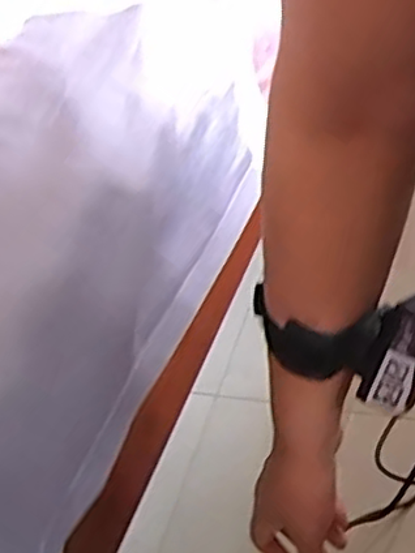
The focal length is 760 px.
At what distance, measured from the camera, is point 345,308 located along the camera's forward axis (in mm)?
422

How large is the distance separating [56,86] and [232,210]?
166mm

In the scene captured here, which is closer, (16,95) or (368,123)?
(368,123)

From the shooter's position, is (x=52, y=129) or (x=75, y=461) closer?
(x=75, y=461)

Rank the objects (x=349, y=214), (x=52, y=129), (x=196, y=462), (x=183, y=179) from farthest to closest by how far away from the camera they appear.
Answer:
1. (x=196, y=462)
2. (x=183, y=179)
3. (x=52, y=129)
4. (x=349, y=214)

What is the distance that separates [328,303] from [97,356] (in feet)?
0.423

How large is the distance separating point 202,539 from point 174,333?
422mm

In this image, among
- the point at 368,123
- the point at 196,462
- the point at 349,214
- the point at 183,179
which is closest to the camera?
the point at 368,123

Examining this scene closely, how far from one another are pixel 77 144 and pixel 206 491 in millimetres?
548

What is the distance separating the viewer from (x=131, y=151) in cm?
42.9

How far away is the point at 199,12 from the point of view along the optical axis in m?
0.609

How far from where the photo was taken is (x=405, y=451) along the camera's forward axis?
2.797ft

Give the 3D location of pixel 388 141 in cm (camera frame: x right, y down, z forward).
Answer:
(8.4, -6.3, 35.1)

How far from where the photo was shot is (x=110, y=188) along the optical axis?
0.401 m

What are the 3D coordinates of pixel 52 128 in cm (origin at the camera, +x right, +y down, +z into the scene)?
(-8.2, -7.9, 42.3)

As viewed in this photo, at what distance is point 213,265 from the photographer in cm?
52.8

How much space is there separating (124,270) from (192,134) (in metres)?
0.129

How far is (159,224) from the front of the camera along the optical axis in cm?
45.8

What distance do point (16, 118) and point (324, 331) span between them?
20.8 centimetres

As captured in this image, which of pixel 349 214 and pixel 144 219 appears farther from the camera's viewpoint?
pixel 144 219

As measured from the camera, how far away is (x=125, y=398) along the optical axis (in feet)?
1.361

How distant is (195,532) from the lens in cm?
82.2

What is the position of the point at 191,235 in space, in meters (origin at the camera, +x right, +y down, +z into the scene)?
(-0.010, -0.027, 0.502)
